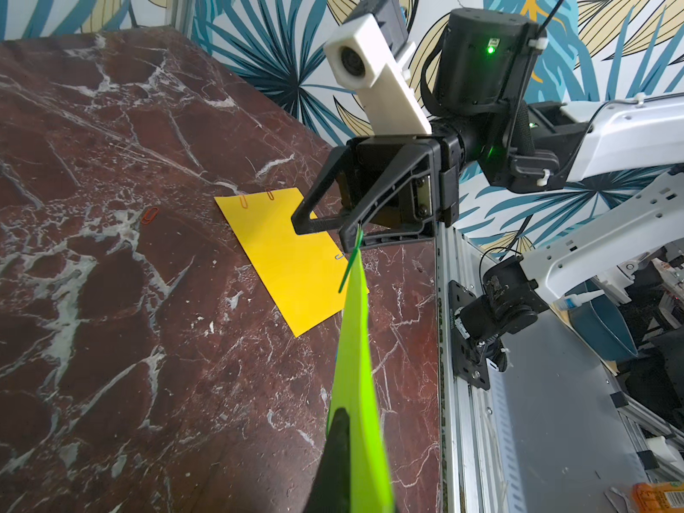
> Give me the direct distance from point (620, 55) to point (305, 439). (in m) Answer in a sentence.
The direct distance between point (620, 55) and point (305, 439) works out to 0.748 metres.
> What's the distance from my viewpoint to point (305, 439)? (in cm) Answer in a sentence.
The camera sees point (305, 439) at a depth of 28.9 centimetres.
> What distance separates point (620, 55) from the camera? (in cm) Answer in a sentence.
Relative to the camera, point (620, 55) sits at a depth of 48.5 centimetres.
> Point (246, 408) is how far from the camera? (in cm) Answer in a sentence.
Point (246, 408) is at a depth of 27.7 centimetres.
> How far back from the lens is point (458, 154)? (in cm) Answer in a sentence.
The distance between the lens and point (458, 154) is 20.5 centimetres.
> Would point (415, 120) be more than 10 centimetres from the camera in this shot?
Yes.
